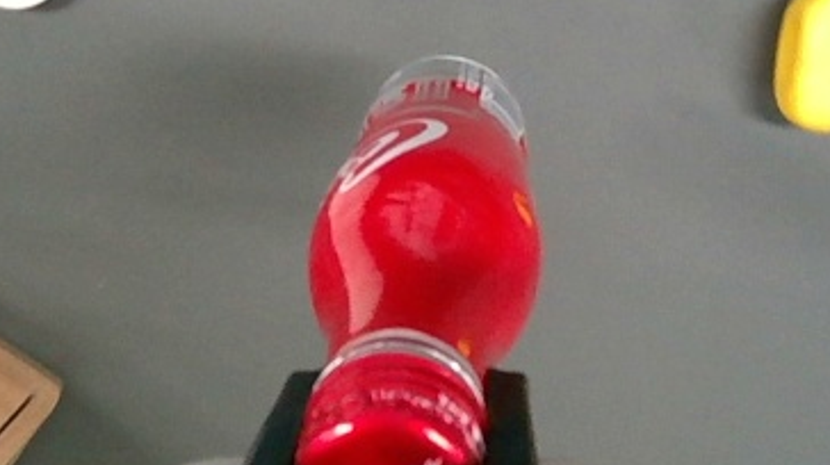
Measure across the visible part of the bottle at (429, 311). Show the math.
Physical span ≈ 4.3 cm
Endpoints: (313, 304), (527, 318)
Span in pixels = √((527 − 313)² + (318 − 304)²) = 214 px
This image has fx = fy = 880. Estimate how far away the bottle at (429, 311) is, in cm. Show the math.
Depth = focal length × physical span / span in pixels = 880 × 4.3 / 214 = 17.7 cm
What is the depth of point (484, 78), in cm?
27.0
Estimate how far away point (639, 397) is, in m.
0.56
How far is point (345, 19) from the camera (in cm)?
49.8
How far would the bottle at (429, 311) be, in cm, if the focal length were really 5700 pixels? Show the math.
Depth = focal length × physical span / span in pixels = 5700 × 4.3 / 214 = 114.5 cm
